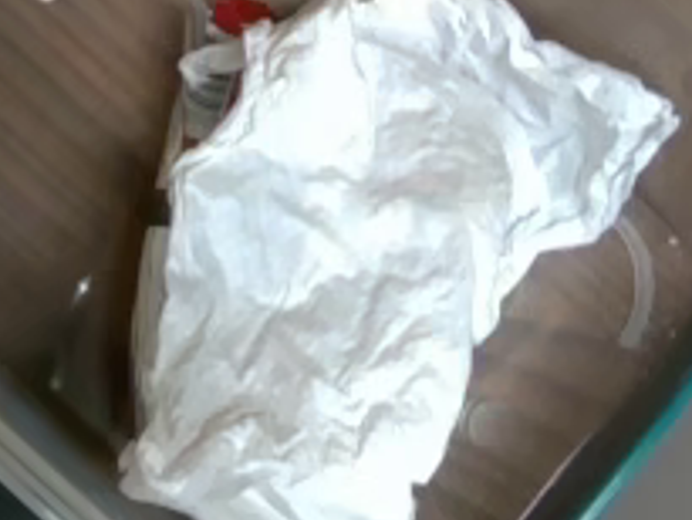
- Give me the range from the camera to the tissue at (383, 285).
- approximately 0.266 m
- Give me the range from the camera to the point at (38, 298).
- approximately 0.292 m
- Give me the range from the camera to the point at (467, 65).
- approximately 0.311 m
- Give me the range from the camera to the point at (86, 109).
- approximately 0.297 m
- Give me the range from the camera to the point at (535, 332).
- approximately 0.341 m
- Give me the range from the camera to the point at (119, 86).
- approximately 0.300 m
